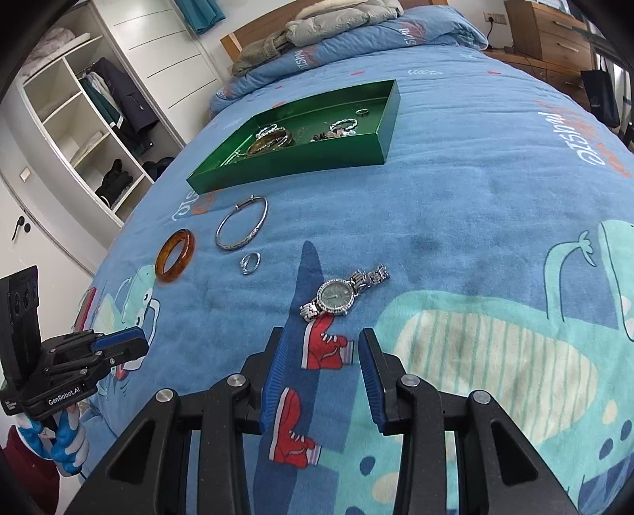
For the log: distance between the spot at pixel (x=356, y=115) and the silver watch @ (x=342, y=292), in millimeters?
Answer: 291
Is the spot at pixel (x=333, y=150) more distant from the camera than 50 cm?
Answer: no
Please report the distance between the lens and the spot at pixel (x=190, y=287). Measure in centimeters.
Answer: 22.7
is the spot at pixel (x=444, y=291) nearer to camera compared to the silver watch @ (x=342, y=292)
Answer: yes
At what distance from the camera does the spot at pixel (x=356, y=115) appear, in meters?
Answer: 0.308
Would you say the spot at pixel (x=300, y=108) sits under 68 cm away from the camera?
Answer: yes
